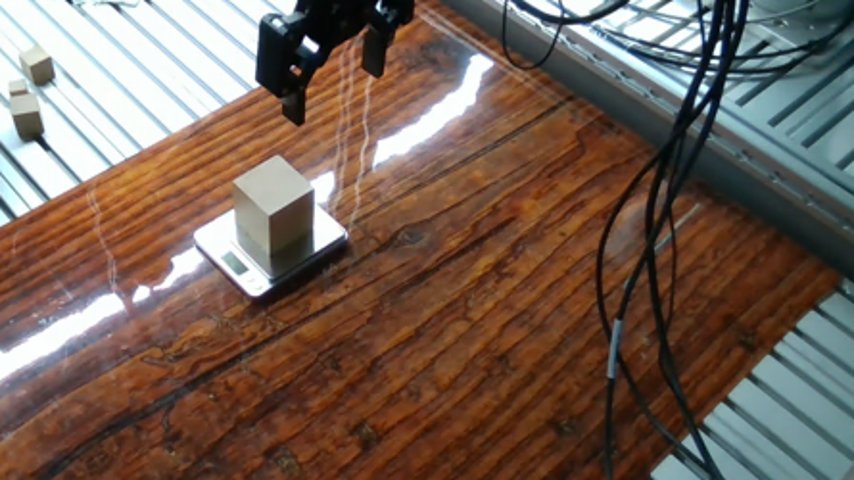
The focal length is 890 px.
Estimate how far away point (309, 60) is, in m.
0.668
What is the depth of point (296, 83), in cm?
67.8
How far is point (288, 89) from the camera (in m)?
0.685
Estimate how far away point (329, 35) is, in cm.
66.0
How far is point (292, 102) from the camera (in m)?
0.699
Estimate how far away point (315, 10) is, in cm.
64.3
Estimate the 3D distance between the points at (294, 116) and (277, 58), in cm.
7.2
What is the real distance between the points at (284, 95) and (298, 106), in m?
0.014
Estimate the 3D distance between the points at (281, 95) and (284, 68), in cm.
4.4
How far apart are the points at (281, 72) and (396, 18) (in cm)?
12.7
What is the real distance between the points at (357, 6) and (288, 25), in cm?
7.1
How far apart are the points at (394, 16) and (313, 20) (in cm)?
10.4
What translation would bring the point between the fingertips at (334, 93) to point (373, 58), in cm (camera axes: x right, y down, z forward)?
3.3, -3.1, 0.7
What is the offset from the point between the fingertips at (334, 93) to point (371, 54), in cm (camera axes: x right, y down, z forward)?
3.1, -3.4, 0.7
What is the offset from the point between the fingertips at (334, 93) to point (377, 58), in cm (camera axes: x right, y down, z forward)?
3.5, -3.0, 0.3
